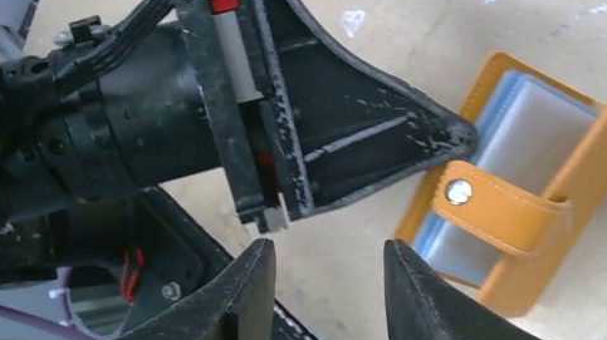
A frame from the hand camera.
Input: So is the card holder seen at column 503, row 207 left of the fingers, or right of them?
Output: Right.
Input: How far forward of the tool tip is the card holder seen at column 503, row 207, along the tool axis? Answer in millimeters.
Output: 42 mm.
